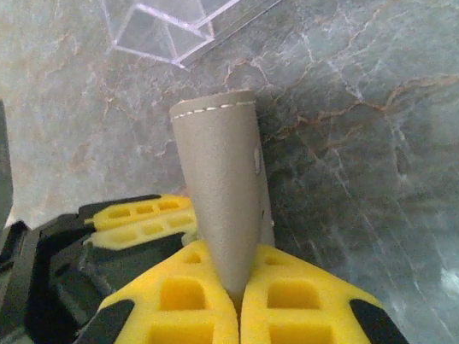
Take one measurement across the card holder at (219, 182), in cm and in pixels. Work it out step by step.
Actual span ≈ 4.0 cm
Opposite edges: (209, 96), (246, 281)
Span in pixels = √((246 - 209)² + (281 - 96)²) = 189 px
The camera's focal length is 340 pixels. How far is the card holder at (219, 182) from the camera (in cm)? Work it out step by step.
Distance = focal length × actual span / span in pixels = 340 × 4.0 / 189 = 7.2 cm
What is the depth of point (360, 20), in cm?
11.0
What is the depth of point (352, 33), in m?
0.113
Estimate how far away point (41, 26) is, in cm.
33.8
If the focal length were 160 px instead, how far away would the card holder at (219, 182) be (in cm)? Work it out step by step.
Distance = focal length × actual span / span in pixels = 160 × 4.0 / 189 = 3.4 cm
